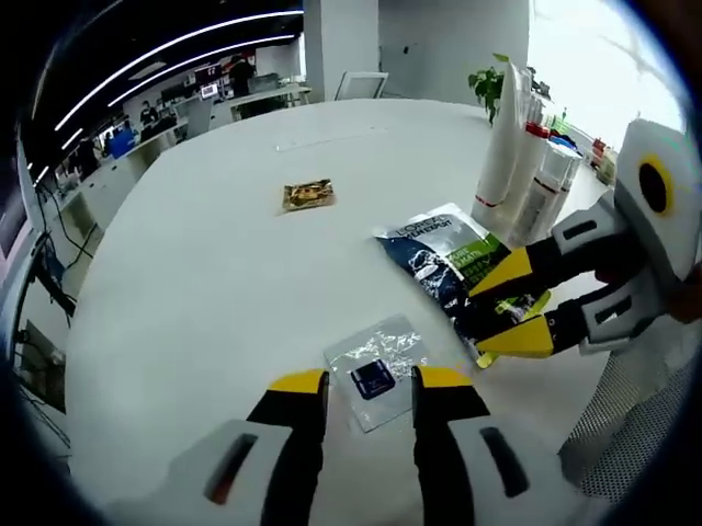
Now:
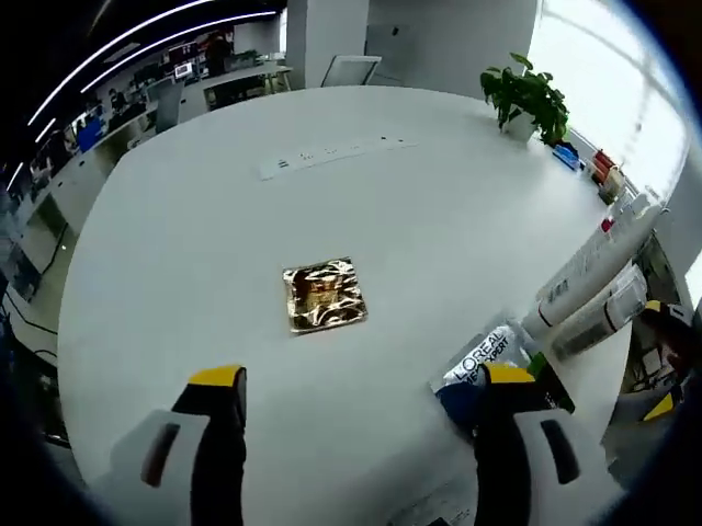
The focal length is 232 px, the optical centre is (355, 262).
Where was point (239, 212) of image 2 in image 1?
[261, 166]
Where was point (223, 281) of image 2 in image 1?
[243, 194]
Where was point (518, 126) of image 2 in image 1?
hidden
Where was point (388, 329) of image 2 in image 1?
[348, 208]
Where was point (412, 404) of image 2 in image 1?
[358, 248]
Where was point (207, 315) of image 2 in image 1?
[229, 210]
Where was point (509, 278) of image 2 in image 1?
[461, 195]
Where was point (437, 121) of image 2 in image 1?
[427, 118]
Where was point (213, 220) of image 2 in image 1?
[242, 171]
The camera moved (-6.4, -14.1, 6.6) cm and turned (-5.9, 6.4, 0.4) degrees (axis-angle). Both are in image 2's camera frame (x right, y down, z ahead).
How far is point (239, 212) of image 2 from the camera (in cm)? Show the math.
Match in image 1: (261, 166)
Lens distortion: too large to triangulate
Depth by eye ≈ 25.2 cm
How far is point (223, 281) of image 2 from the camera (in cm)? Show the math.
Match in image 1: (243, 194)
Lens distortion: too large to triangulate
Depth by eye ≈ 19.5 cm
